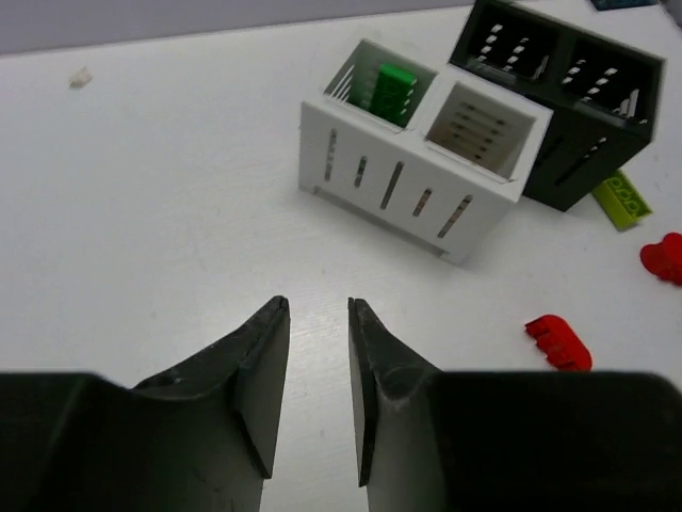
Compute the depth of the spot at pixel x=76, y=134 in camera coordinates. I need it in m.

Approximately 0.458 metres.

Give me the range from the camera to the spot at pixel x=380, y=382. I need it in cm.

It's roughly 7.4 centimetres from the lens.

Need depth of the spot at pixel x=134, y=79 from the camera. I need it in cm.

The spot at pixel x=134, y=79 sits about 49.3 centimetres away.

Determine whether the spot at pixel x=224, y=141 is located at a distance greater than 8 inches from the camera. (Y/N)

Y.

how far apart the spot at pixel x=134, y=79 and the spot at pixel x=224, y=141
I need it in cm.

Best guess: 14.1 centimetres.

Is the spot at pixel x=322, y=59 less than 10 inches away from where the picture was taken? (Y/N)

N.

